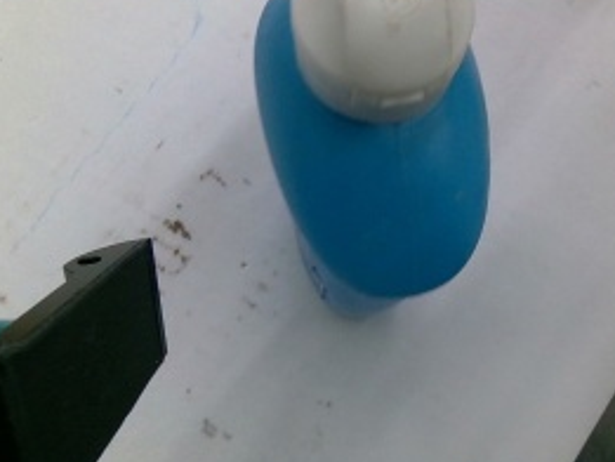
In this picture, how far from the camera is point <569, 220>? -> Close to 0.271 meters.
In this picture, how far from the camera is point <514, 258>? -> Close to 0.268 meters.
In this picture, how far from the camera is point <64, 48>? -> Close to 0.302 meters.
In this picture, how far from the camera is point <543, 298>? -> Close to 0.264 meters.
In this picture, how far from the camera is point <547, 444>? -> Close to 0.250 meters.
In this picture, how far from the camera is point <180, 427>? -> Close to 0.260 meters.
